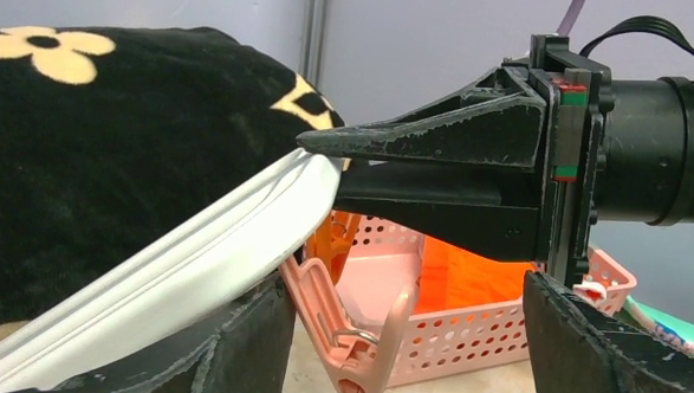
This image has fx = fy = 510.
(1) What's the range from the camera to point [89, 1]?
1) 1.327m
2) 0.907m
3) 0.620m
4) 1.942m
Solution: 3
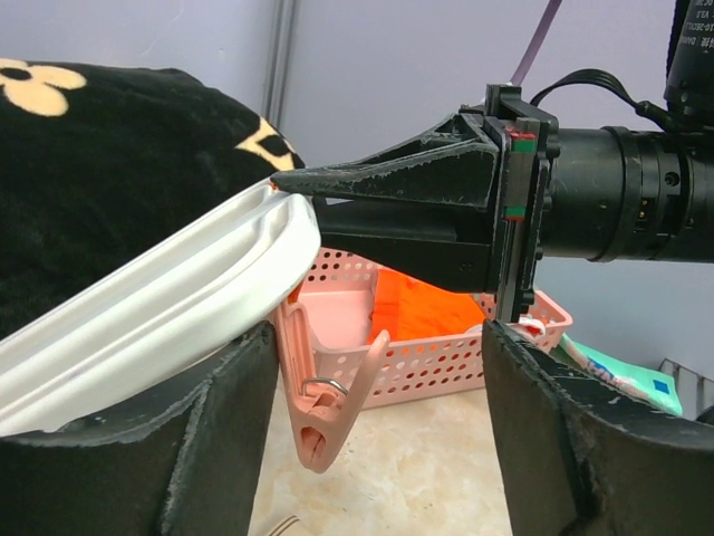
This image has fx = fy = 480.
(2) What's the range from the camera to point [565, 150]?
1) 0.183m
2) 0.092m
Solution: 1
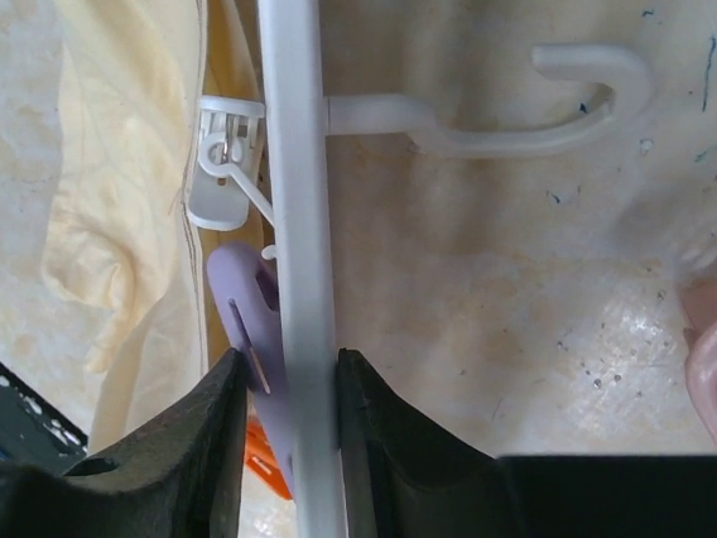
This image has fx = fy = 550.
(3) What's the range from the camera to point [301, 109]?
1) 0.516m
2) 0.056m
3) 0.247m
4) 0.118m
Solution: 4
